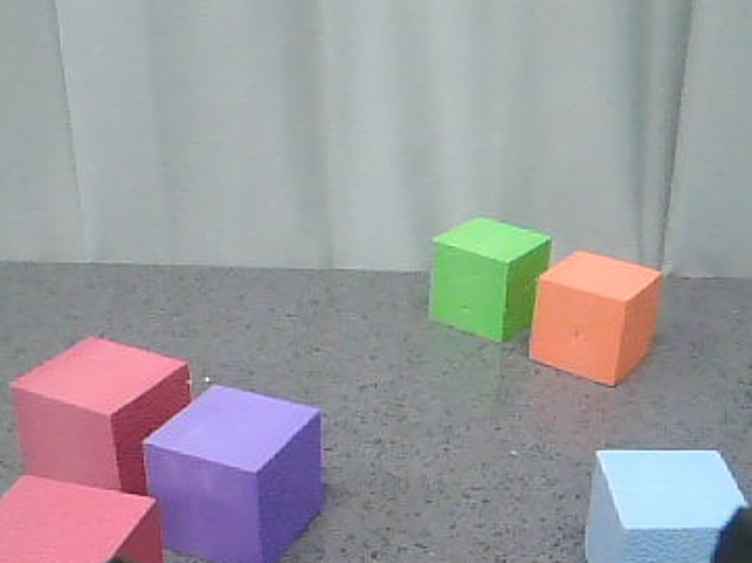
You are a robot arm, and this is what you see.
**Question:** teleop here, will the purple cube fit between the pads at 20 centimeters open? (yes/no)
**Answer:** Yes

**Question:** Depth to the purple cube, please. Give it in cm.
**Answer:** 45.5 centimeters

